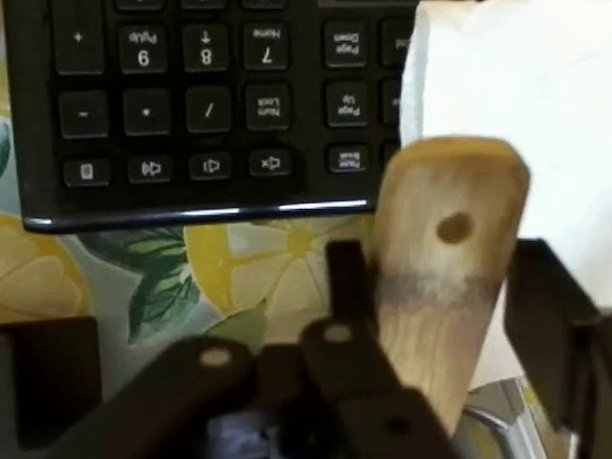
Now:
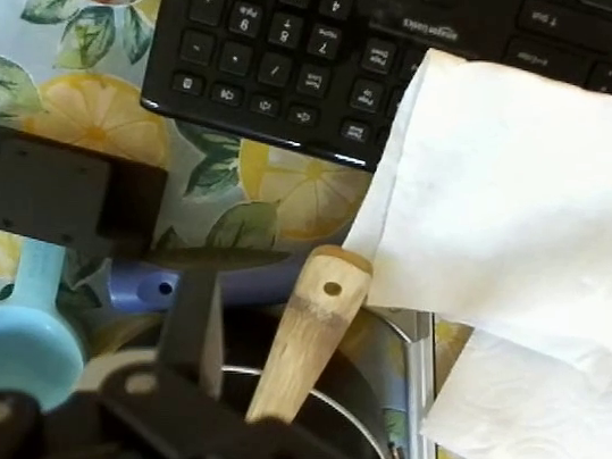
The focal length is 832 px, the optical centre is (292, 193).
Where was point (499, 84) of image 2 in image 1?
[529, 17]
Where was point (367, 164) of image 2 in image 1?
[373, 202]
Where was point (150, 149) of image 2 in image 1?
[59, 295]
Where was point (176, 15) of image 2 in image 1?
[37, 77]
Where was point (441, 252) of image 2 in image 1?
hidden
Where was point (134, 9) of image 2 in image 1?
out of view
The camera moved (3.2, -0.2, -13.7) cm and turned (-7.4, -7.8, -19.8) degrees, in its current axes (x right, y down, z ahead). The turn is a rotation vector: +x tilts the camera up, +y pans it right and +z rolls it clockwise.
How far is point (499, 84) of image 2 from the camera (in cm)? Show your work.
Same point in image 1: (529, 17)
Lens distortion: small
Without the rotation = (529, 17) rotated by (7.4, 7.8, 19.8) degrees = (735, 11)
Parallax in x = 735 - 499 = 236 px
Pixels from centre = 735 - 292 = 443 px
Depth = (focal length * move right - pixels from centre * move ahead) / parallax = (832 * 3.2 - 443 * (-13.7)) / 236 = (2662.4 - (-6069.1)) / 236 = 8731.5 / 236 = 37.0 cm
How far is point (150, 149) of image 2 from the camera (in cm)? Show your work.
Same point in image 1: (59, 295)
Lens distortion: small
Without the rotation = (59, 295) rotated by (7.4, 7.8, 19.8) degrees = (174, 124)
Parallax in y = 124 - 149 = -25 px
Pixels from centre = 124 - 193 = -69 px
Depth = (focal length * move down - pixels from centre * move ahead) / parallax = (832 * (-0.2) - (-69) * (-13.7)) / (-25) = (-166.4 - 945.3) / (-25) = -1111.7 / (-25) = 44.5 cm
